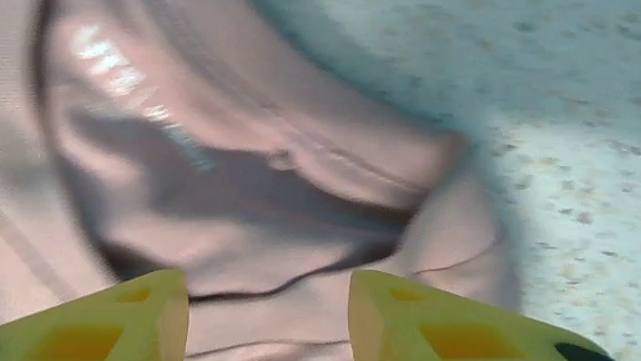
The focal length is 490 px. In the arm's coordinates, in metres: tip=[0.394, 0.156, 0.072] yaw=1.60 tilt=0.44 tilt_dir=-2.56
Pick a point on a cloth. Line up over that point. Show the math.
Cloth: at (90, 119)
Going straight down, the gripper lands at: (303, 224)
Gap right in the picture ≈ -0.062 m
Gap up in the picture ≈ 0.028 m
Picture right, in the arm's axes = (cos(yaw), sin(yaw)) = (cos(1.60), sin(1.60)) = (-0.029, 1.000)
Picture up, in the arm's axes = (-sin(yaw), cos(yaw)) = (-1.000, -0.029)
Move = gap right × picture right + gap up × picture up = -0.062 × (-0.029, 1.000) + 0.028 × (-1.000, -0.029) = (-0.026, -0.063) m
Goal = tip + move = (0.394, 0.156) + (-0.026, -0.063) = (0.368, 0.093) m
Length of the move = √((-0.026)² + (-0.063)²) = 0.068 m
Lined up before the move (within 0.02 m)? 0.068 ≥ 0.02, so no
